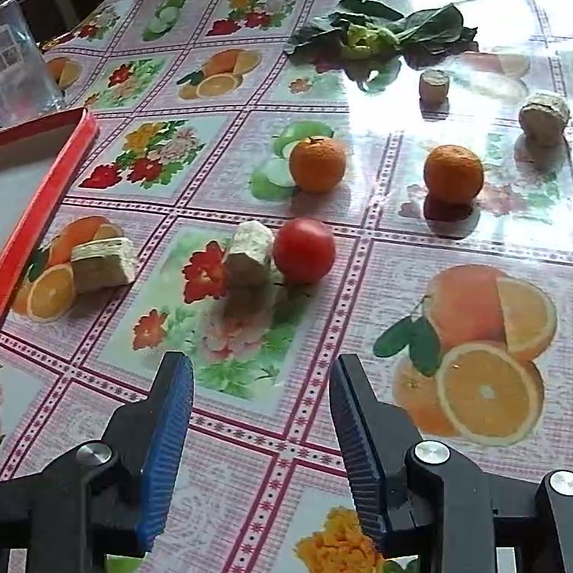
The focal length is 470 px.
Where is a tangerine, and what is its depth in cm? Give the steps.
Pixel: (318, 164)
Edge pixels: (317, 137), (317, 195)
Apparent size = 195 − 137 = 58 px
Physical size ≈ 3.4 cm
Distance = focal length × physical size ÷ apparent size = 470 × 3.4 ÷ 58 = 27.6 cm
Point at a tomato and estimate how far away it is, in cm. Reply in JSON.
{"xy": [303, 251], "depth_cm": 21.8}
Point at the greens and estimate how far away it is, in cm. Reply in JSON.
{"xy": [381, 32], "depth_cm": 35.4}
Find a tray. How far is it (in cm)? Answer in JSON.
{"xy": [19, 240], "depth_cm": 28.3}
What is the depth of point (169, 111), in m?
0.406
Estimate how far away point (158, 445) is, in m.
0.083
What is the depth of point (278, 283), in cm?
23.6
